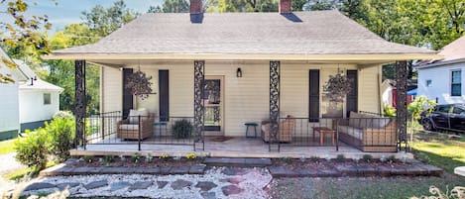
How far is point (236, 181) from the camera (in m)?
5.156
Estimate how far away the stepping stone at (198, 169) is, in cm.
561.7
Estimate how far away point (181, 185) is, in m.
4.980
